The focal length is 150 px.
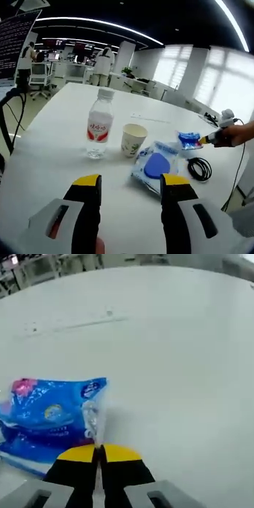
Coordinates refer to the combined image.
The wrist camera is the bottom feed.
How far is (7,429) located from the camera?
0.396ft

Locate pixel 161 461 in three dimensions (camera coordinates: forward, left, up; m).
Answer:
(0.164, -0.045, -0.095)

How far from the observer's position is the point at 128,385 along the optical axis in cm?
23.1

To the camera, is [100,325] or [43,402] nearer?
[43,402]

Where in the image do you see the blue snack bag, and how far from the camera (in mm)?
(48, 411), 126 mm

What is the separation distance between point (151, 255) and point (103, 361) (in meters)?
3.43

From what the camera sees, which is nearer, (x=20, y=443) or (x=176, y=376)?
(x=20, y=443)

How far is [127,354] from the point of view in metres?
0.27

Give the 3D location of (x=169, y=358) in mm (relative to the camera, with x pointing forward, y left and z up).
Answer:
(264, -76, 38)

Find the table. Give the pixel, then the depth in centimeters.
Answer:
[205, 349], 27.6 centimeters

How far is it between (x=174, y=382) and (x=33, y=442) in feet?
0.67

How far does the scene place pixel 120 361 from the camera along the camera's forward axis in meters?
0.26

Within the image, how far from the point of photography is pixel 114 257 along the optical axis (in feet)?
7.13

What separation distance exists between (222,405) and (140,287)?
0.48 metres

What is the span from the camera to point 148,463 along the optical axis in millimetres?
163

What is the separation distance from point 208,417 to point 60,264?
2.84 meters

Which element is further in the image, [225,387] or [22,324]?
[22,324]

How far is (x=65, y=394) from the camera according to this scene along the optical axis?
137 mm

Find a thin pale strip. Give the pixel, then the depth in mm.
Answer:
[73, 323], 348 mm

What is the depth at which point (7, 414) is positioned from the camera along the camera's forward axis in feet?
0.40
